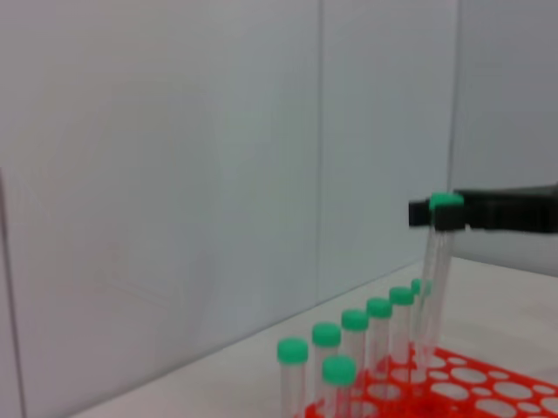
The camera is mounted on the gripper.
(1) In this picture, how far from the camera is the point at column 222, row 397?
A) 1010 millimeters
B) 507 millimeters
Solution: B) 507 millimeters
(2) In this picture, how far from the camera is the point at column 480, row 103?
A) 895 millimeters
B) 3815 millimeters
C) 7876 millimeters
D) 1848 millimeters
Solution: A) 895 millimeters
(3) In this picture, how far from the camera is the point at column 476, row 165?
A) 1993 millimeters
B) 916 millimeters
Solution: B) 916 millimeters
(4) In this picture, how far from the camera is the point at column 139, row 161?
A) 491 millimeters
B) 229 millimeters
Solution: A) 491 millimeters
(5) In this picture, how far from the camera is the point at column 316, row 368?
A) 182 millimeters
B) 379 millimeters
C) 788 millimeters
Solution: B) 379 millimeters
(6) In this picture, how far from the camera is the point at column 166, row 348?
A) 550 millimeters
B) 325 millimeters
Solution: A) 550 millimeters
